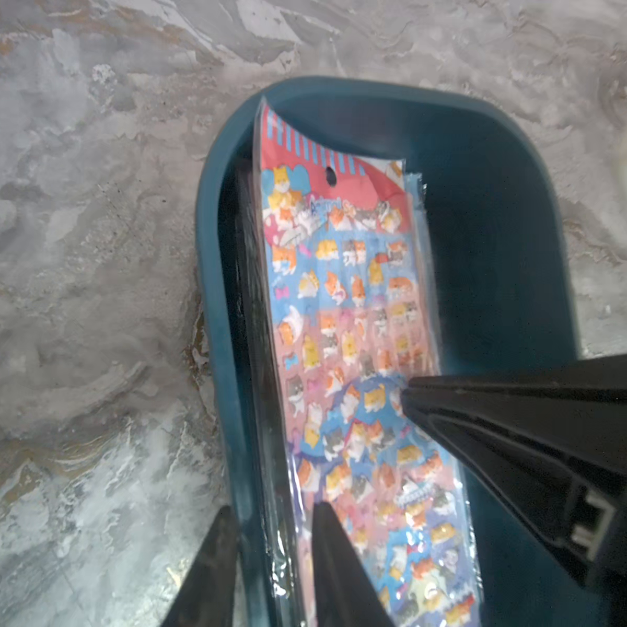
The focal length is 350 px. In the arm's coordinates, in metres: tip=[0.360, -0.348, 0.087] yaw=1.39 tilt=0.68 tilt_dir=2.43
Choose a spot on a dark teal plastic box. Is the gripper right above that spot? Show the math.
Dark teal plastic box: at (489, 217)
Spot straight below the gripper: (217, 456)
Gap right in the image ≈ 0.113 m
Gap up in the image ≈ 0.102 m
Image right, in the arm's axes = (cos(yaw), sin(yaw)) = (cos(1.39), sin(1.39)) = (0.180, 0.984)
Image up, in the arm's axes = (-sin(yaw), cos(yaw)) = (-0.984, 0.180)
Move = gap right × image right + gap up × image up = 0.113 × (0.180, 0.984) + 0.102 × (-0.984, 0.180) = (-0.080, 0.130) m
Goal = tip + move = (0.360, -0.348) + (-0.080, 0.130) = (0.280, -0.218) m
Length of the move = √((-0.080)² + 0.130²) = 0.153 m
Lined up (within 0.02 m)? 0.153 ≥ 0.02, so no
